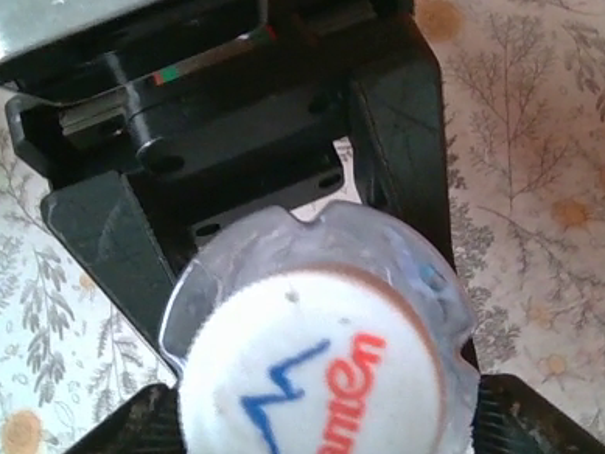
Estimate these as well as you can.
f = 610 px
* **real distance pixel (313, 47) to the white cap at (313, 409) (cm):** 9.4
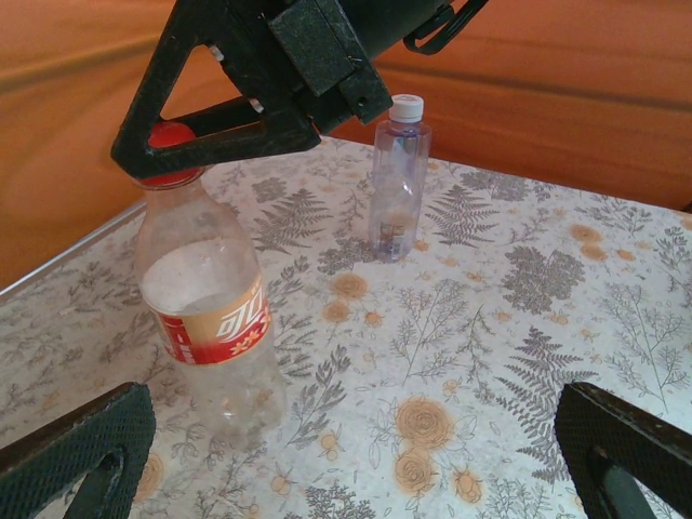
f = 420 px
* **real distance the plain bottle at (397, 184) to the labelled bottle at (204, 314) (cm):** 27.3
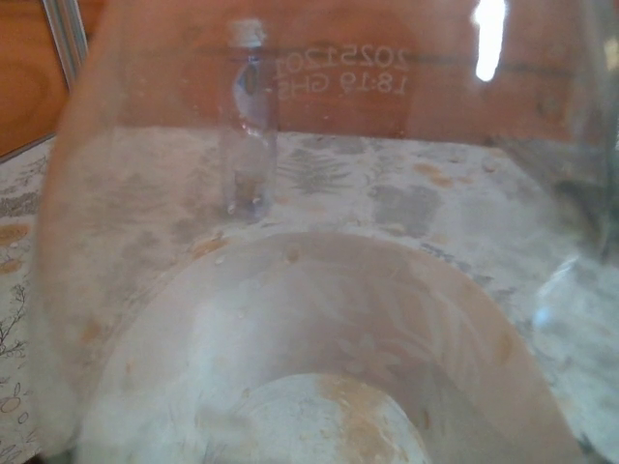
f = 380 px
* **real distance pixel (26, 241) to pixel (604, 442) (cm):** 45.6
